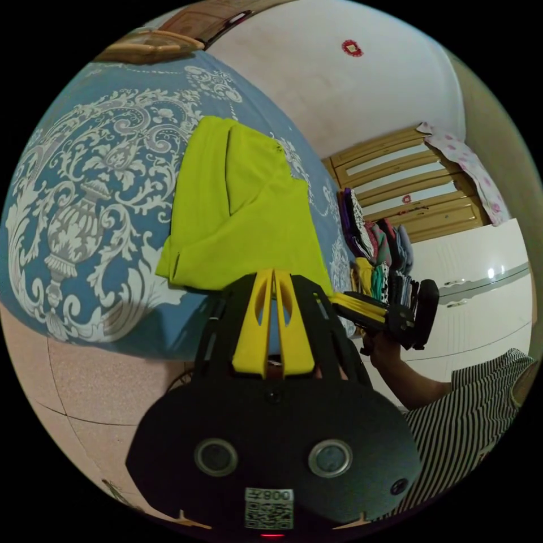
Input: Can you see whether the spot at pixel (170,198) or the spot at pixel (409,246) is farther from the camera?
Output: spot at pixel (409,246)
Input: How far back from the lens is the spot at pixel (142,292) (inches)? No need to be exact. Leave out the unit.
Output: 5
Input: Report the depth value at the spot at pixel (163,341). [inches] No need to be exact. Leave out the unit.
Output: 6
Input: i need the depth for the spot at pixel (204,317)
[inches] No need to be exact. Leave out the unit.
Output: 8
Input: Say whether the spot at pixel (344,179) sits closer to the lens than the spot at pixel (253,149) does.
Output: No.
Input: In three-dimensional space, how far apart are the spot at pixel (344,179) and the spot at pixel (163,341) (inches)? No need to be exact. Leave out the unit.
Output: 109
